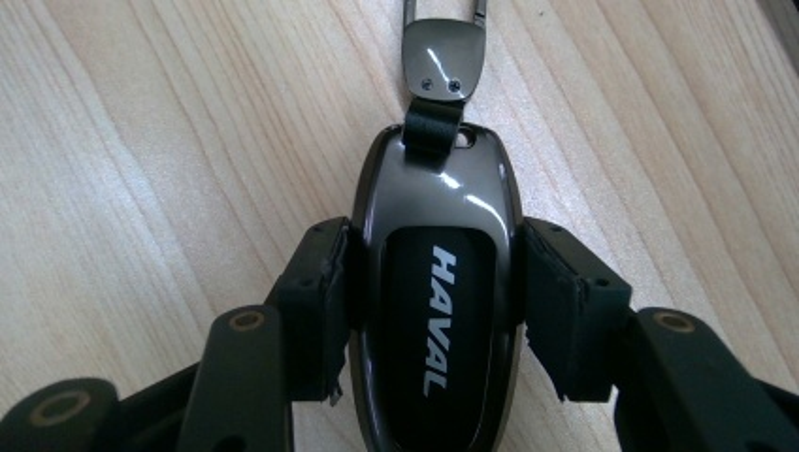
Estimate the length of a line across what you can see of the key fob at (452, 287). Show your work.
Real size ≈ 3.3 cm
Edges: (357, 287), (515, 287)
Size in pixels = 515 - 357 = 158 px
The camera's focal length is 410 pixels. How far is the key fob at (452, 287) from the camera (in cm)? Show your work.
Depth = focal length × real size / size in pixels = 410 × 3.3 / 158 = 8.6 cm
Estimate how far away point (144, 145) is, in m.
0.11
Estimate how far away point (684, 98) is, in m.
0.11
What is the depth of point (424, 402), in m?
0.09
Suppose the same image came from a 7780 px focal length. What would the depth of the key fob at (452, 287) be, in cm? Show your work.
Depth = focal length × real size / size in pixels = 7780 × 3.3 / 158 = 162.5 cm
